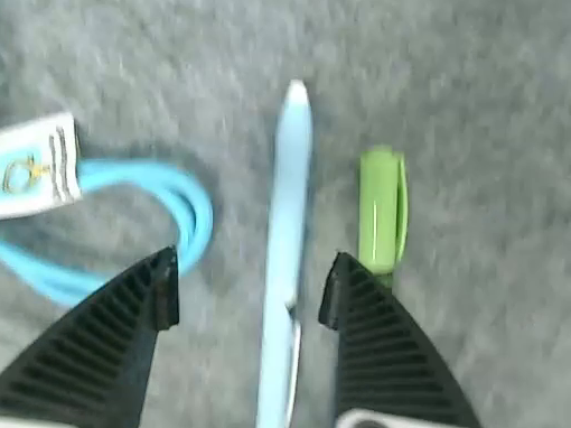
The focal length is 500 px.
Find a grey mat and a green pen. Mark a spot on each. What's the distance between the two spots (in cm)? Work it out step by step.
Grey mat: at (190, 9), depth ≈ 15.9 cm
Green pen: at (381, 208), depth ≈ 16.5 cm
Difference in the image plane ≈ 8.8 cm
Depth difference = 16.5 - 15.9 = 0.6 cm
Straight-line distance = √(difference in the image plane² + depth difference²) = √(8.8² + 0.6²) = 8.8 cm
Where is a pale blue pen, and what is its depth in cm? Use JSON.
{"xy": [284, 231], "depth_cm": 17.5}
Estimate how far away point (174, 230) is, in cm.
17.6
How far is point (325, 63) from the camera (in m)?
0.17
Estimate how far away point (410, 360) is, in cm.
9.3
